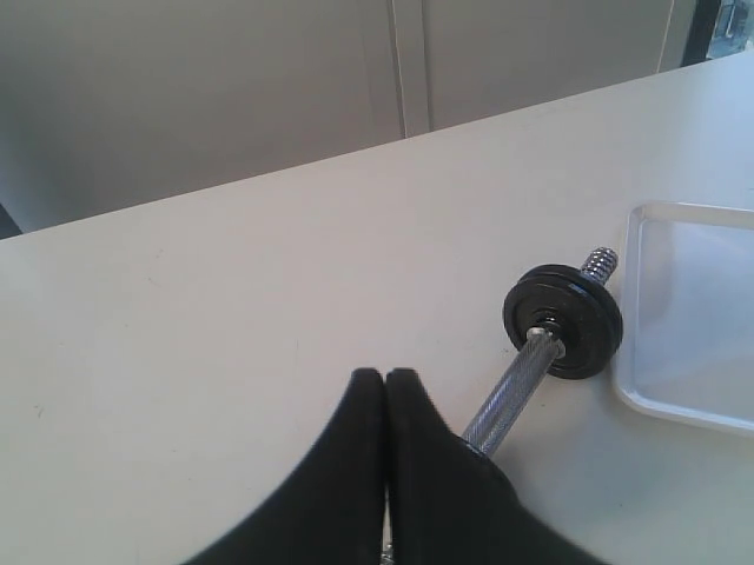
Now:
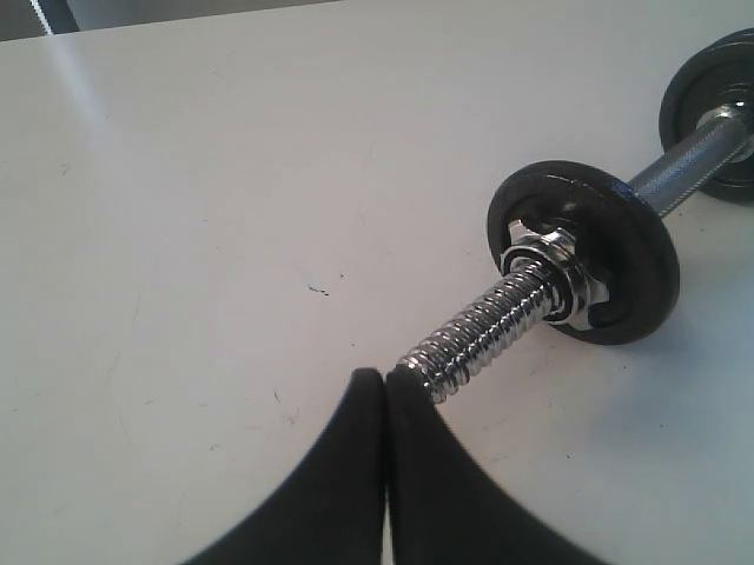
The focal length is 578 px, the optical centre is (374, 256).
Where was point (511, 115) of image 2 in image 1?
[402, 301]
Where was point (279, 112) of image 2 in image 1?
[217, 318]
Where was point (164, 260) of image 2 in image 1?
[154, 501]
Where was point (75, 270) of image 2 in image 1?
[85, 523]
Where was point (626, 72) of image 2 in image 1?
[482, 242]
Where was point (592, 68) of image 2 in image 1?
[457, 240]
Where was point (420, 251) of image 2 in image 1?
hidden
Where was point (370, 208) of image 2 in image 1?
[307, 419]
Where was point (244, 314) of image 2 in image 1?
hidden
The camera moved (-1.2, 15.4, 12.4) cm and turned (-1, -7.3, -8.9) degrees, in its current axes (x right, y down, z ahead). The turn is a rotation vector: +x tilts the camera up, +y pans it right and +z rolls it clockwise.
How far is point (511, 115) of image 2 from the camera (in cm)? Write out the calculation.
Same point in image 1: (402, 301)
Lens distortion: small
Without the rotation = (402, 301) rotated by (1, 7.3, 8.9) degrees = (470, 301)
Parallax in y = 301 - 115 = 186 px
Pixels from centre = 301 - 256 = 45 px
Depth = (focal length · move down - pixels from centre · move ahead) / parallax = (578 · 15.4 - 45 · 12.4) / 186 = (8901.2 - 558) / 186 = 8343.2 / 186 = 44.9 cm
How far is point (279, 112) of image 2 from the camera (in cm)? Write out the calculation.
Same point in image 1: (217, 318)
Lens distortion: small
Without the rotation = (217, 318) rotated by (1, 7.3, 8.9) degrees = (287, 288)
Parallax in y = 288 - 112 = 176 px
Pixels from centre = 288 - 256 = 32 px
Depth = (focal length · move down - pixels from centre · move ahead) / parallax = (578 · 15.4 - 32 · 12.4) / 176 = (8901.2 - 396.8) / 176 = 8504.4 / 176 = 48.3 cm
